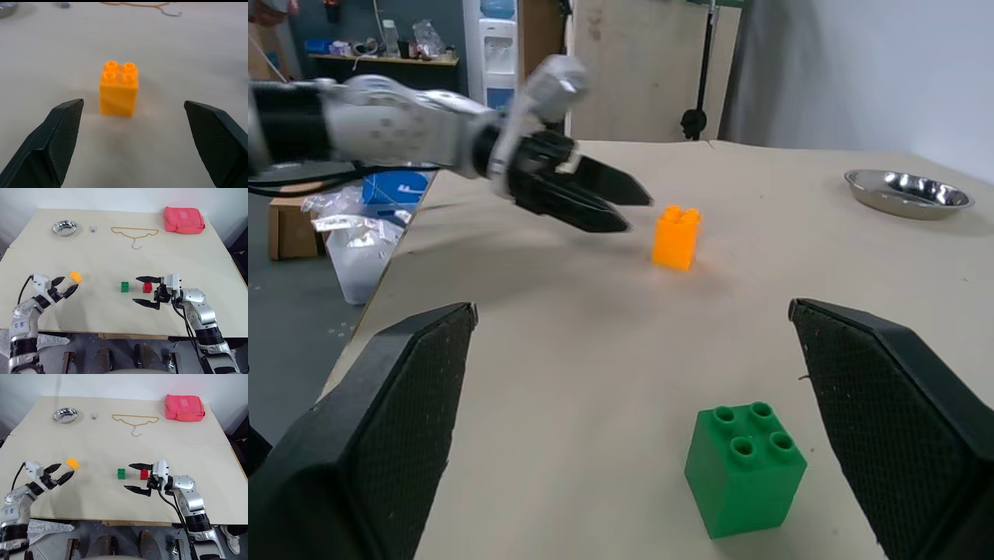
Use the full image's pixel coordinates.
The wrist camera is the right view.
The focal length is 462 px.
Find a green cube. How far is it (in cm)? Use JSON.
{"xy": [745, 466], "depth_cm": 16.8}
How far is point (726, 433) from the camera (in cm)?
18.2
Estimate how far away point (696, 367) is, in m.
0.271
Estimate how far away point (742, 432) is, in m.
0.182
